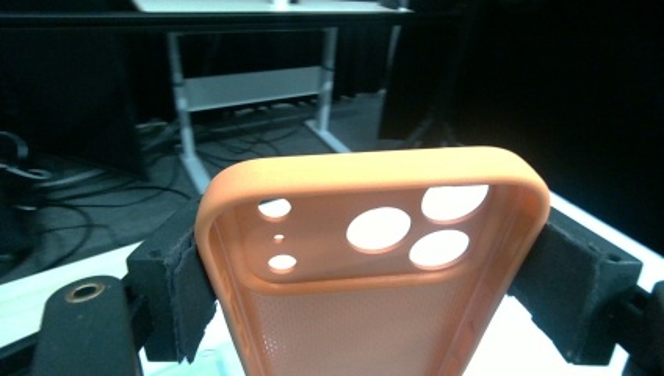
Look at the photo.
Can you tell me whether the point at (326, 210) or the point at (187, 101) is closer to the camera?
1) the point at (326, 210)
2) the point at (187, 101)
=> 1
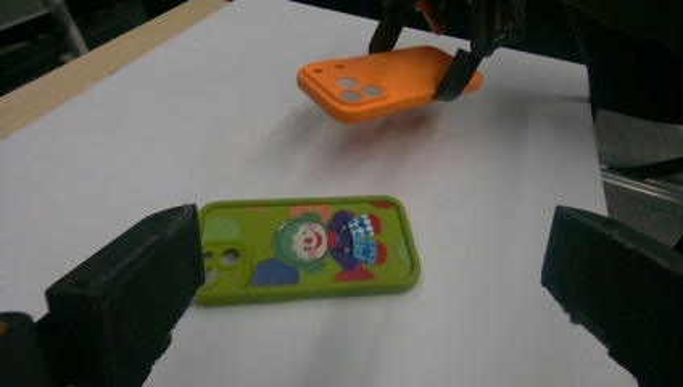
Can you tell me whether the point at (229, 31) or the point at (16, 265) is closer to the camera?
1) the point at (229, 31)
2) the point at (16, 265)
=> 2
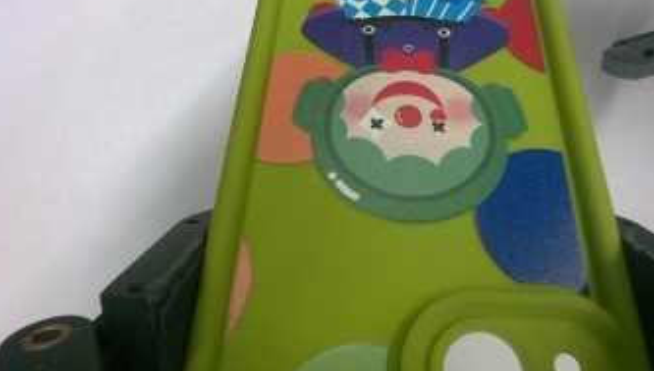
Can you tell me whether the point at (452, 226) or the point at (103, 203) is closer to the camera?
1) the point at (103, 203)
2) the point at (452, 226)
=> 2
